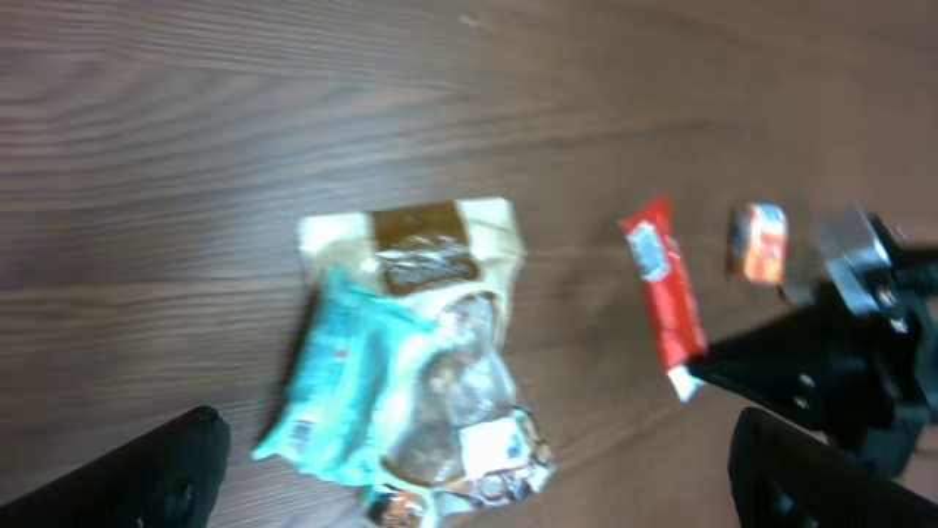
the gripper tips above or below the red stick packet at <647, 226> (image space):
Below.
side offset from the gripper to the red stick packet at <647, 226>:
Right by 10.3cm.
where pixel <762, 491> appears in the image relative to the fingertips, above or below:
Below.
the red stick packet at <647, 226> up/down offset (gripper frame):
Down by 2.9cm.
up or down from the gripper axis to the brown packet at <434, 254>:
Down.
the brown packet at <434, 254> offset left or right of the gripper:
Left by 2.5cm.
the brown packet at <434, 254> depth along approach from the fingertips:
22.9cm.
